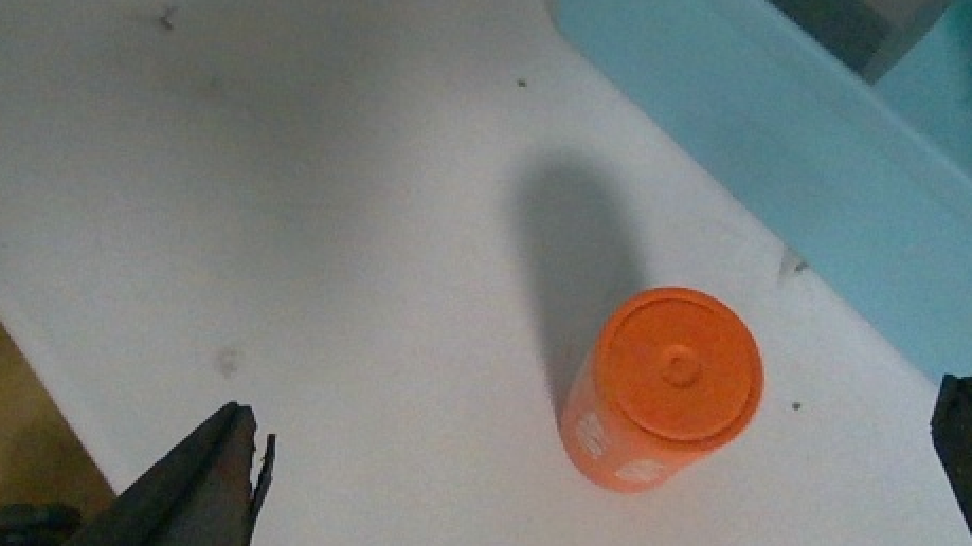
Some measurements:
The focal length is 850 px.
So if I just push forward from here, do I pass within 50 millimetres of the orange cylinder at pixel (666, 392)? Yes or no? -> no
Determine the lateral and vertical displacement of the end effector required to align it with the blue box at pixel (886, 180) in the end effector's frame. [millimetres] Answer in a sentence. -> Aligning the claw with the blue box at pixel (886, 180) in the tool frame takes 109 millimetres to the right and 45 millimetres down.
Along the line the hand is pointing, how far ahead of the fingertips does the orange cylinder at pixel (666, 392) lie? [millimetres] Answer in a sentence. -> The axial distance from the jaws to the orange cylinder at pixel (666, 392) is 92 millimetres.
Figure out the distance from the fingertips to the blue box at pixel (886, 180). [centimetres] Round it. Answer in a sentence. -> The blue box at pixel (886, 180) lies roughly 19 centimetres from the fingertips.
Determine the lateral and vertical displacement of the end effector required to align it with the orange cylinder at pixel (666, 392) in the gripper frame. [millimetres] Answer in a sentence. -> To center the orange cylinder at pixel (666, 392) on the tool axis, the gripper moves 36 millimetres to the right and 79 millimetres down.
